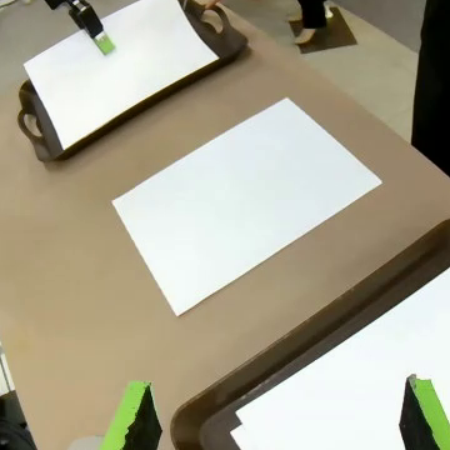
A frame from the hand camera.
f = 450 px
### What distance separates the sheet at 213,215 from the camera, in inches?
The sheet at 213,215 sits about 22.0 inches away.

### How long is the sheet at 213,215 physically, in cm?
I make the sheet at 213,215 about 29.2 centimeters.

